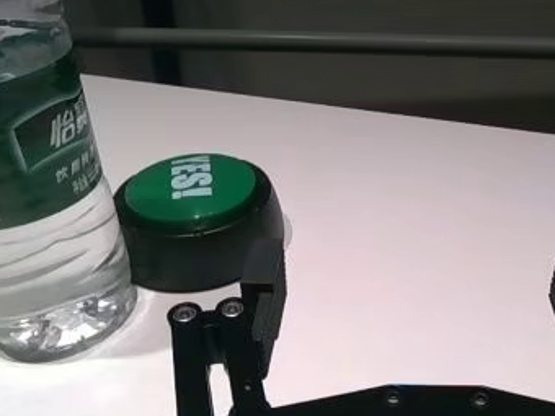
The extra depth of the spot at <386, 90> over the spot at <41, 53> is 0.69m.
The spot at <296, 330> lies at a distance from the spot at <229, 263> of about 0.05m.
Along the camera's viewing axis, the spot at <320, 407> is 0.11m out.
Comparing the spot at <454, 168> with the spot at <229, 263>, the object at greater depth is the spot at <454, 168>.
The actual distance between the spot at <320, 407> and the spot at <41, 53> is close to 0.17m.
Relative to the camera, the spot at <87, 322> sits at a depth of 0.28m.
